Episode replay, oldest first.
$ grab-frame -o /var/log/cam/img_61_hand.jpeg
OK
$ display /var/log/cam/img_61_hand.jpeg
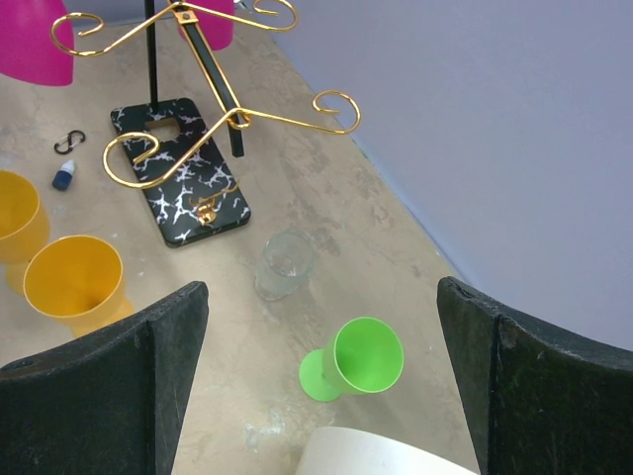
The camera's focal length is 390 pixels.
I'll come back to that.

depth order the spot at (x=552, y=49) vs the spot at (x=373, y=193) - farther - the spot at (x=373, y=193)
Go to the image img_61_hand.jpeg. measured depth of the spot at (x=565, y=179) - 54.0 centimeters
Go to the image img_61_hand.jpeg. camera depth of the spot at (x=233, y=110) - 36.8 centimeters
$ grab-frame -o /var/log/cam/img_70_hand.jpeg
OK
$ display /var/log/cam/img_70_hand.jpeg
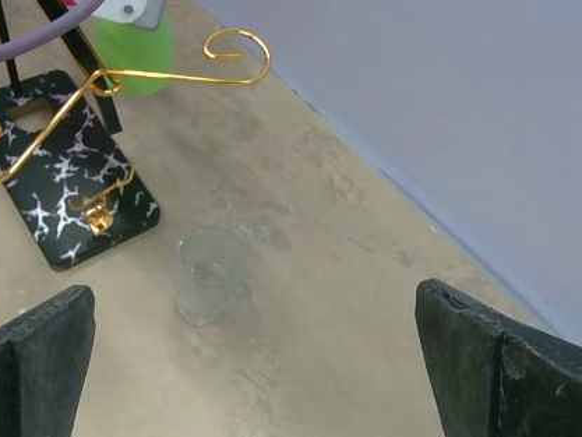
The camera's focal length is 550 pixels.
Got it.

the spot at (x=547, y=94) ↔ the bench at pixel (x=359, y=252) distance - 27.3 centimeters
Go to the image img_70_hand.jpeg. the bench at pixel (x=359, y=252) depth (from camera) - 69.7 centimeters
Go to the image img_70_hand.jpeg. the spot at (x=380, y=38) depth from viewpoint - 68.4 centimeters
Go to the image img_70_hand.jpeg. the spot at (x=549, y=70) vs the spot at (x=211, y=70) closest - the spot at (x=549, y=70)
